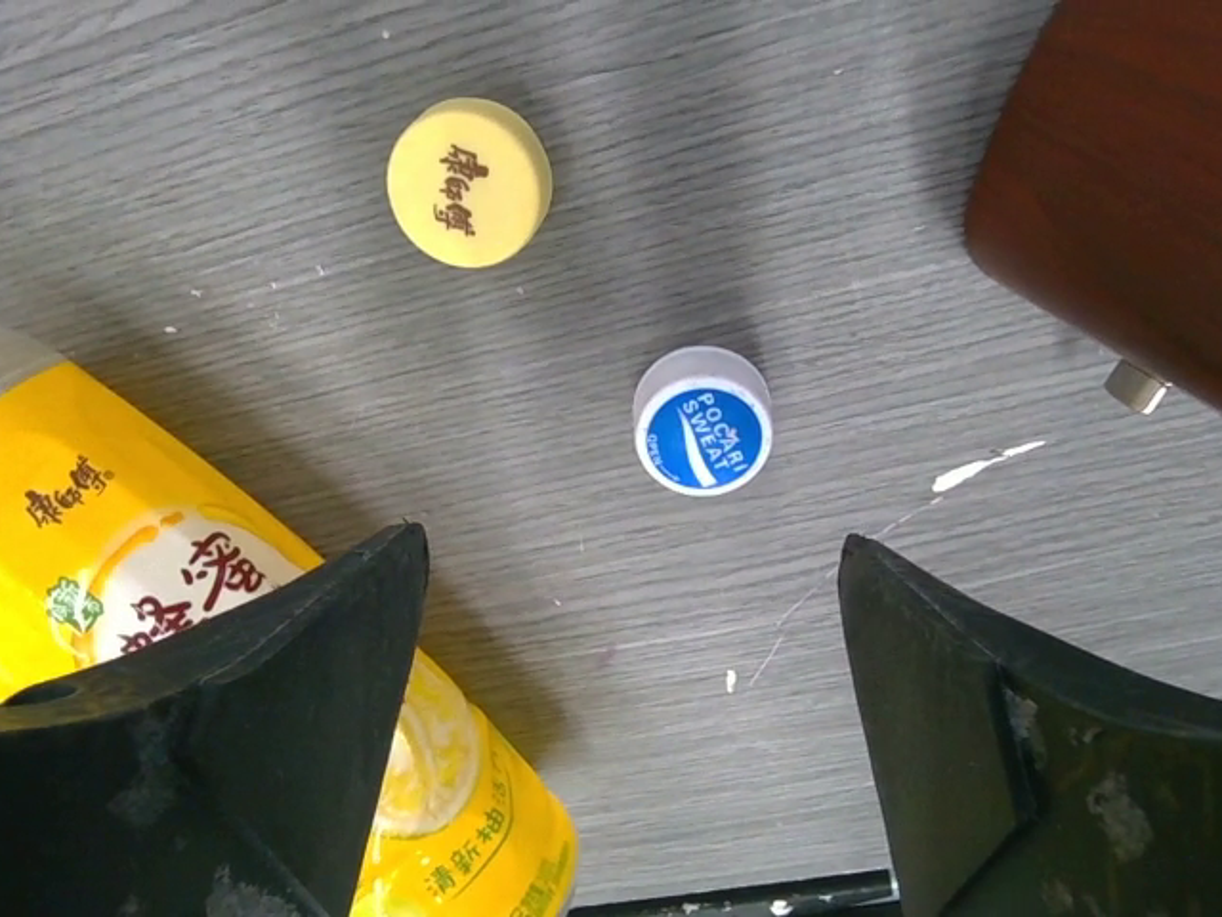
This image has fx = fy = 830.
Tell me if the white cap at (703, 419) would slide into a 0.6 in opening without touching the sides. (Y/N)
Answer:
N.
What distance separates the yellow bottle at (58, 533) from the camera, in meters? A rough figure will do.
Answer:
Depth: 0.15 m.
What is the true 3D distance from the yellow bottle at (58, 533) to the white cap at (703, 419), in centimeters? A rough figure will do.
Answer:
Just about 13 cm.
